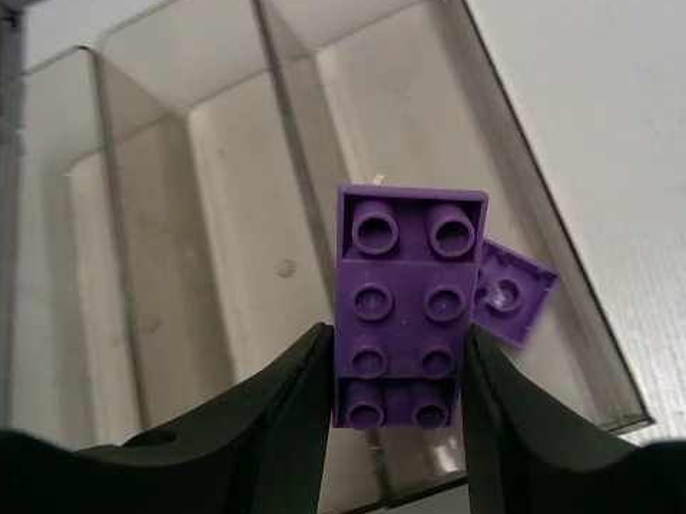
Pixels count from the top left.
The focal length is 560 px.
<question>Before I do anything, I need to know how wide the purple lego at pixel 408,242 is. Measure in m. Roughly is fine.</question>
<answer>0.03 metres</answer>
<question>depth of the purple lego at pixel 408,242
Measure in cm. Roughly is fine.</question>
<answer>12 centimetres</answer>
